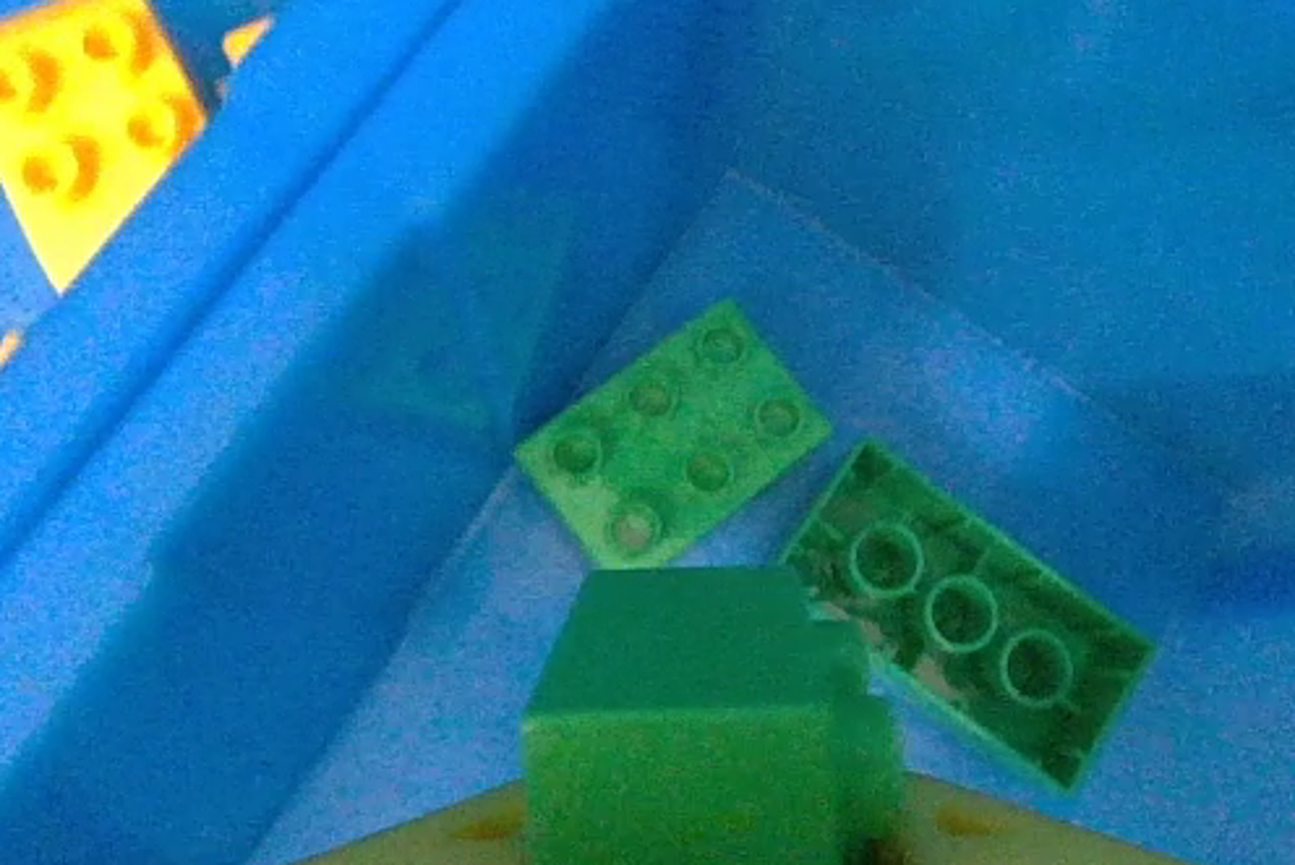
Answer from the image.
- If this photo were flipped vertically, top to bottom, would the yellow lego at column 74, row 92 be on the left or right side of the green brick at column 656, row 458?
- left
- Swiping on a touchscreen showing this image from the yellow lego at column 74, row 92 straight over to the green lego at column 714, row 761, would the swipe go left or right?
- right
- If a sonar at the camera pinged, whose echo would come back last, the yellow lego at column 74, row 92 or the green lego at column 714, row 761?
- the yellow lego
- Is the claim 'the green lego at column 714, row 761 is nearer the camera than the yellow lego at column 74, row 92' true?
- yes
